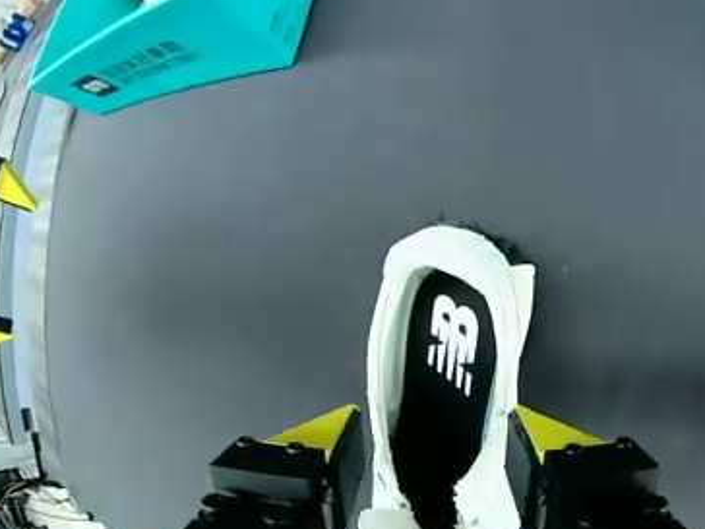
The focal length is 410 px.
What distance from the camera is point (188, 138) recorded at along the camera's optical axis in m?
0.400

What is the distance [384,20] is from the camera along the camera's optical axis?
0.314 meters

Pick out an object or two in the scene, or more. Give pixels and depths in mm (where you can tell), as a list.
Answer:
- shoe [446,270]
- dark insole [444,367]: 239 mm

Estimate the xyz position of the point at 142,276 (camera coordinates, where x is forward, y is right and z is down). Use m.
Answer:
(0.420, -0.242, 0.013)

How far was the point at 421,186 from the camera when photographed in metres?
0.292

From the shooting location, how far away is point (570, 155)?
0.814ft

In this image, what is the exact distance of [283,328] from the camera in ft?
1.102

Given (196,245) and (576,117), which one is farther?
(196,245)

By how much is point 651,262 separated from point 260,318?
0.312m

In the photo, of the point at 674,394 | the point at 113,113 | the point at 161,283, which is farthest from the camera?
the point at 113,113

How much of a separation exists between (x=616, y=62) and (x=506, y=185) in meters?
0.136

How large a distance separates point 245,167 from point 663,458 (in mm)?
427

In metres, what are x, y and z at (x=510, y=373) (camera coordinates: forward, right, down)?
(0.186, 0.077, 0.055)

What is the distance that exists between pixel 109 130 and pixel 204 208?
261 millimetres

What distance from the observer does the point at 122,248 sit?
441 millimetres

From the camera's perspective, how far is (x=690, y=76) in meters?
0.206

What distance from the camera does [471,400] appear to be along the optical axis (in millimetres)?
231

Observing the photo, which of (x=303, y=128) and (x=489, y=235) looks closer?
(x=489, y=235)
